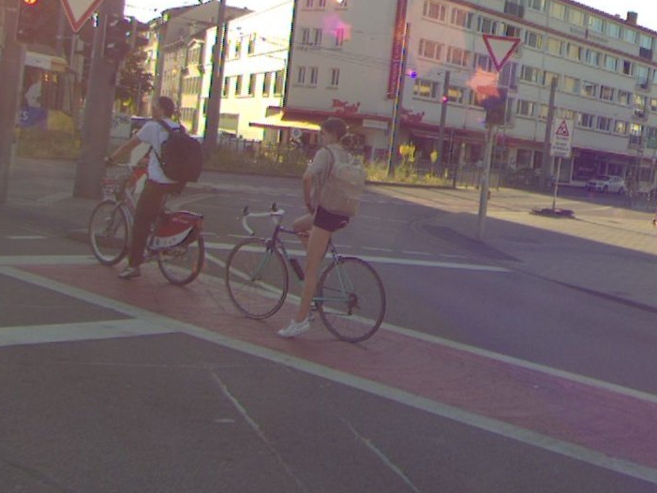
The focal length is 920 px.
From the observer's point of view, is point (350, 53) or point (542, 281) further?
point (350, 53)

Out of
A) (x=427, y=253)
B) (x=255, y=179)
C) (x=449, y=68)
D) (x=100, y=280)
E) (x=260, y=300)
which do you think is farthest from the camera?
(x=449, y=68)

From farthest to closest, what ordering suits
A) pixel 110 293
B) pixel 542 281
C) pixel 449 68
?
pixel 449 68
pixel 542 281
pixel 110 293

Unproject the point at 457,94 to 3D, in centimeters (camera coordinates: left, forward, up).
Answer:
(-991, 7096, 1130)

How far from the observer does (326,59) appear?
70.1 m

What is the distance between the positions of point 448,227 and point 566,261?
224 inches

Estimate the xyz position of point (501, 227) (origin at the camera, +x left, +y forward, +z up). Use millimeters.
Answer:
(-4481, 23882, 457)

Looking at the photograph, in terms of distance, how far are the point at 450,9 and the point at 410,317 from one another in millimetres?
62605

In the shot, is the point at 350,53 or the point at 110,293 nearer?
the point at 110,293

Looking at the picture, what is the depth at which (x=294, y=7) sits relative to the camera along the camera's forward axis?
73101mm

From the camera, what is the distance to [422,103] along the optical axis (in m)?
68.4

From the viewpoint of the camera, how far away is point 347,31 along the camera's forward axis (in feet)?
224

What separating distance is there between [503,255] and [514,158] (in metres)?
60.7

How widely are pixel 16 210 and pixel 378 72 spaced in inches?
2066

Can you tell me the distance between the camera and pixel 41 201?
54.5 feet

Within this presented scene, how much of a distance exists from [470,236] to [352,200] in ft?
44.4

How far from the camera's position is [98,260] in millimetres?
10440

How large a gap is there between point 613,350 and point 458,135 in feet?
205

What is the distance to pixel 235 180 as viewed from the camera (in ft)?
95.7

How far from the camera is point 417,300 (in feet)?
34.9

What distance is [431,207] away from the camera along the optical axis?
29115 mm

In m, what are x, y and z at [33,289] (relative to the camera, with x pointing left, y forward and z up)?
(2.43, 8.81, -0.33)

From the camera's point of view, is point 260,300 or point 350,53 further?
point 350,53
